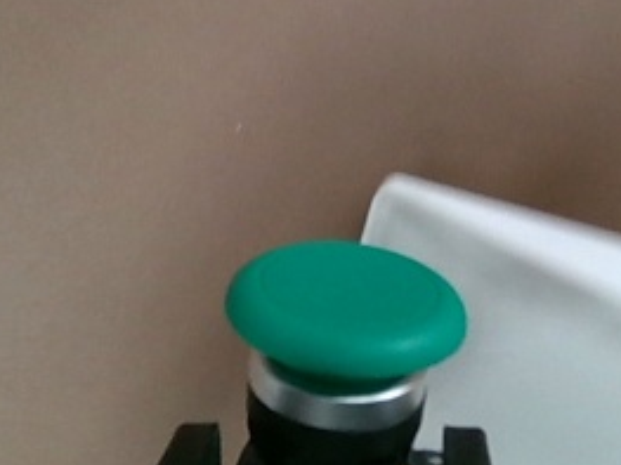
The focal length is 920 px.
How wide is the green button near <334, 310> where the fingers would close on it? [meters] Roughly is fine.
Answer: 0.04 m.
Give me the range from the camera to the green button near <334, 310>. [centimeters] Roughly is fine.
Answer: 14 cm.
